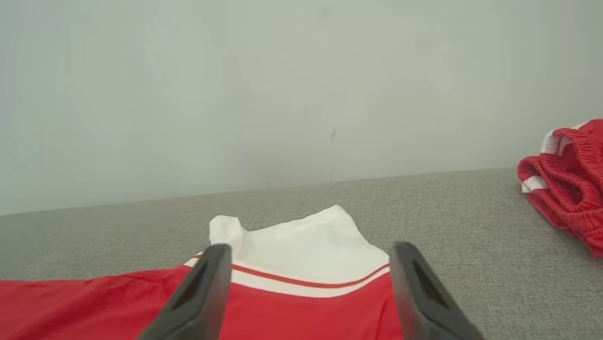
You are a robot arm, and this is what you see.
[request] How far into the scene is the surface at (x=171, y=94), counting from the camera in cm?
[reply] approx. 58 centimetres
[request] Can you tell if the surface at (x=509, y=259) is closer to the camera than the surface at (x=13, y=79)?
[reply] yes
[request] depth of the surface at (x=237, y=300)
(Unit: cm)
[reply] approx. 25 centimetres
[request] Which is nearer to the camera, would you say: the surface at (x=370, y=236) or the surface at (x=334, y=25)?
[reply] the surface at (x=370, y=236)
